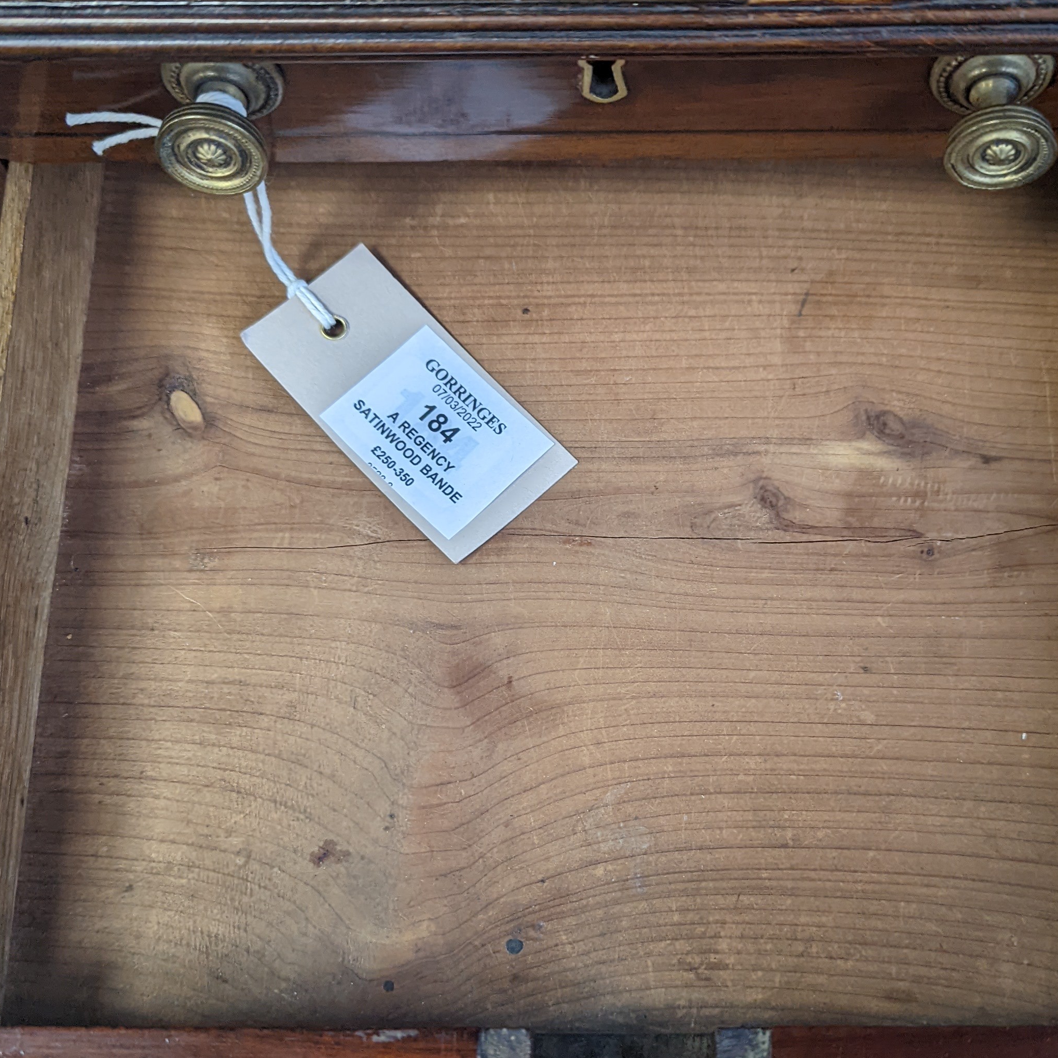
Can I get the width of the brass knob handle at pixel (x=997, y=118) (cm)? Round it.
About 3 cm
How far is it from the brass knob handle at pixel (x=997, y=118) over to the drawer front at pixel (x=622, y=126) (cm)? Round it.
About 13 cm
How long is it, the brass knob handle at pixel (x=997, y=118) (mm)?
About 42 mm
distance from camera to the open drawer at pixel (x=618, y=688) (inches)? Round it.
About 25 in
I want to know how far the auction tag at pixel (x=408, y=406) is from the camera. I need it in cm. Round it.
About 65 cm
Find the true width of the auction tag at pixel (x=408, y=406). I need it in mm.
About 53 mm
